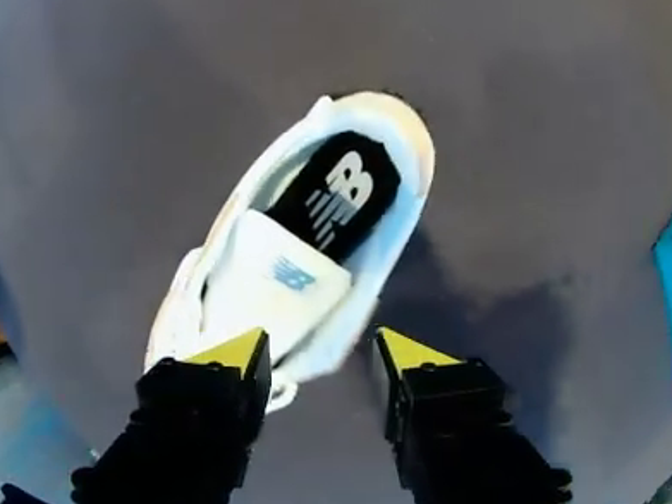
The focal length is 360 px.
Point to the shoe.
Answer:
(397, 196)

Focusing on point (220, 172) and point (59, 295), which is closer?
point (220, 172)

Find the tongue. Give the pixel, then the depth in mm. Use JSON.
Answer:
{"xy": [274, 277], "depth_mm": 171}

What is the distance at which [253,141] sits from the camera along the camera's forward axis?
24.8 centimetres

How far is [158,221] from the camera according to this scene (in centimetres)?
26.1

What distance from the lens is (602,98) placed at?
0.242 metres

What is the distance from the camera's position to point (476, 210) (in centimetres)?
26.3

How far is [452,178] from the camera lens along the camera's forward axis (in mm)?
257

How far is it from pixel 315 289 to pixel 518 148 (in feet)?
0.650

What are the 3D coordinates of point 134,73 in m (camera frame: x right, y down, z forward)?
(-0.163, -0.139, 0.233)

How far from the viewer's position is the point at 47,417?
320 mm

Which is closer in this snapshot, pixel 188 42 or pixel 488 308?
pixel 188 42

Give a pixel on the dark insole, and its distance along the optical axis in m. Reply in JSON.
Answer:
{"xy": [337, 193], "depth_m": 0.215}

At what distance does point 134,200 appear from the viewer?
256 millimetres

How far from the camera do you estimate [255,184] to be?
173mm

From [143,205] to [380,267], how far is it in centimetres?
19.6

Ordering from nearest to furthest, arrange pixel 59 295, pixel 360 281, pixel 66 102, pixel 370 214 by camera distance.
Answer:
1. pixel 360 281
2. pixel 370 214
3. pixel 66 102
4. pixel 59 295

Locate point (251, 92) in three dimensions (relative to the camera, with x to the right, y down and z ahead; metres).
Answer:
(-0.061, -0.115, 0.240)

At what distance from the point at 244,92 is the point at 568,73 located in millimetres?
272

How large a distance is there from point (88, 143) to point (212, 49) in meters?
0.135
